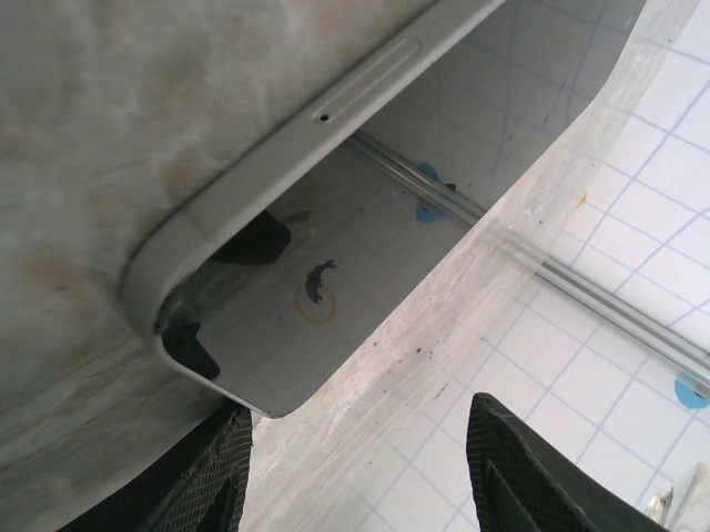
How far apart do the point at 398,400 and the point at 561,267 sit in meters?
0.480

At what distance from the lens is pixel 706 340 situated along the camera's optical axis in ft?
1.910

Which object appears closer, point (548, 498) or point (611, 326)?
point (548, 498)

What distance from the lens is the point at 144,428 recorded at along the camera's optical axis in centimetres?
7.4

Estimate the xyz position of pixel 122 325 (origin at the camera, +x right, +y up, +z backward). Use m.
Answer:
(-0.029, -0.007, -0.055)

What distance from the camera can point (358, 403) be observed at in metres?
0.200

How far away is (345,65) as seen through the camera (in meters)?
0.058

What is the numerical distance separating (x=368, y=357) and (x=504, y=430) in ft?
0.300

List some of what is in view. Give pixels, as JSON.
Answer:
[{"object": "phone", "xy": [334, 255]}]

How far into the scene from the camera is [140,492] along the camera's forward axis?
58 mm

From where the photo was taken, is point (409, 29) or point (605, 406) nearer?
point (409, 29)

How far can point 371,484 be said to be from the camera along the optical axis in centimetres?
61.5

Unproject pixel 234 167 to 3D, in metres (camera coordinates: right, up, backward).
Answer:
(-0.015, 0.012, -0.054)

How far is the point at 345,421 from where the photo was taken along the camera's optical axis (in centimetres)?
20.2

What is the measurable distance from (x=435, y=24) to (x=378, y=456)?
1.475ft

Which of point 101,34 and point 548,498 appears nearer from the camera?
point 101,34

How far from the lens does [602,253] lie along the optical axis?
23.36 inches

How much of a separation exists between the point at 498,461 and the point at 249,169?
63 millimetres
